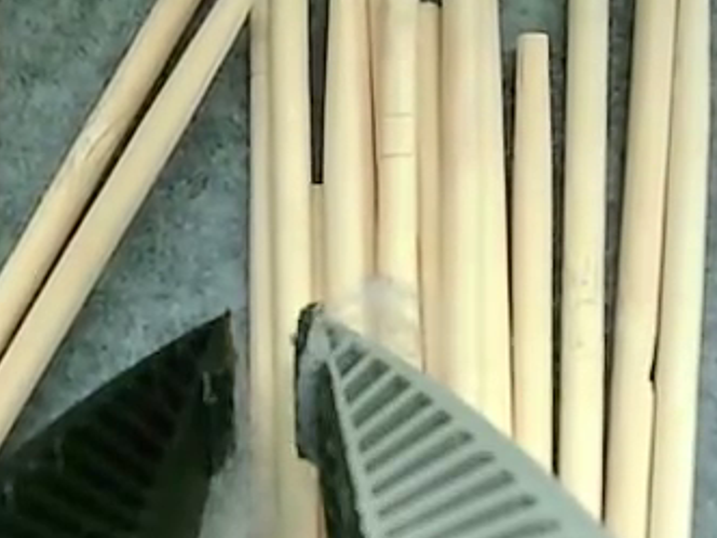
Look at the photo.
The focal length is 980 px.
How far does point x=486, y=465 lie from the point of view of this shot?
Approx. 10.1cm.
Say the depth of point x=655, y=461.
Approx. 13.9cm.
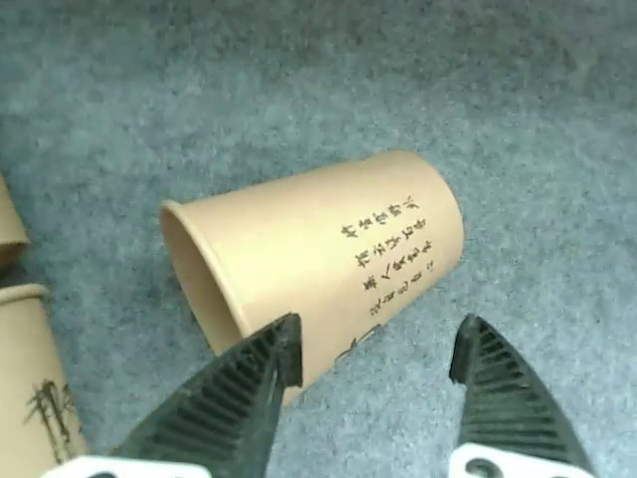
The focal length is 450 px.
How far does point x=407, y=315 lie from the point of view of this shot?
Approx. 20.0cm.
Say the depth of point x=609, y=377.
Approx. 22.0cm.
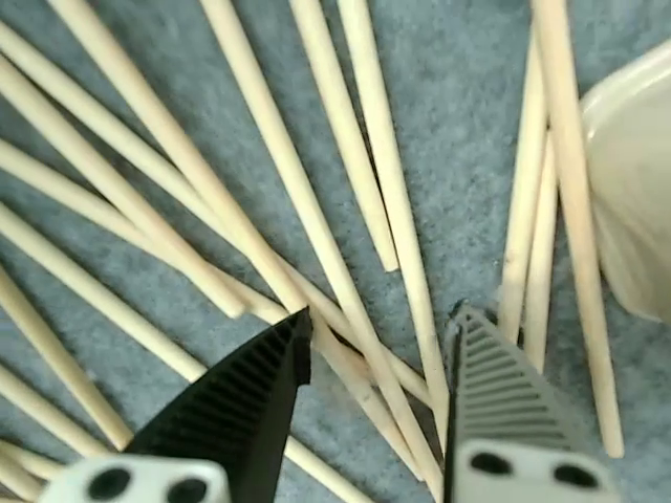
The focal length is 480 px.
How far does point x=593, y=220 lie from the point of view of this shot?
Approx. 13.0cm.
Say the depth of point x=432, y=476.
Approx. 16.5cm.
